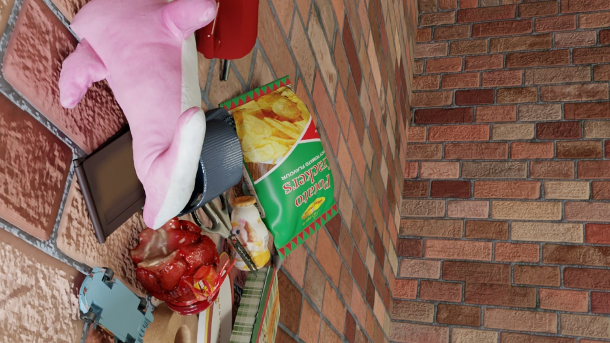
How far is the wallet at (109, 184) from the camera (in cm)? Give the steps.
Edges: (127, 125), (101, 243)
True span across the line of sight ≈ 12.7 cm
Span in pixels = √((127 - 101)² + (243 - 125)²) = 121 px
Focal length ≈ 600 px
Depth = focal length × true span / span in pixels = 600 × 12.7 / 121 = 63.0 cm
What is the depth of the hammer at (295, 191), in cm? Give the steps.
Edges: (272, 104), (311, 234)
True span across the line of sight ≈ 26.1 cm
Span in pixels = √((311 - 272)² + (234 - 104)²) = 136 px
Depth = focal length × true span / span in pixels = 600 × 26.1 / 136 = 115.1 cm
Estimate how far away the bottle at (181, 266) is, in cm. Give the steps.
Edges: (139, 235), (219, 289)
True span across the line of sight ≈ 10.9 cm
Span in pixels = √((219 - 139)² + (289 - 235)²) = 97 px
Depth = focal length × true span / span in pixels = 600 × 10.9 / 97 = 67.4 cm
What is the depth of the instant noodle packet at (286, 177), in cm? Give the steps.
Edges: (254, 89), (314, 233)
True span across the line of sight ≈ 25.1 cm
Span in pixels = √((314 - 254)² + (233 - 89)²) = 156 px
Depth = focal length × true span / span in pixels = 600 × 25.1 / 156 = 96.5 cm
